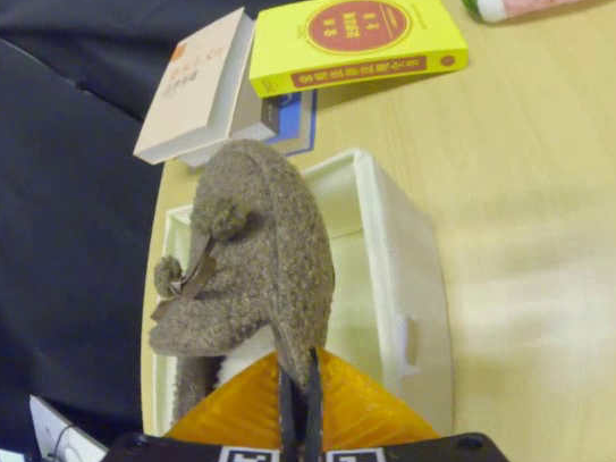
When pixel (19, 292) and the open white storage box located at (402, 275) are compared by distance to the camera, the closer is the open white storage box located at (402, 275).
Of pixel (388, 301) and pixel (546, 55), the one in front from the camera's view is pixel (388, 301).
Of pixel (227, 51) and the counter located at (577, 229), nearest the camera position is the counter located at (577, 229).
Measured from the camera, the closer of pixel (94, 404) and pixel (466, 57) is pixel (466, 57).
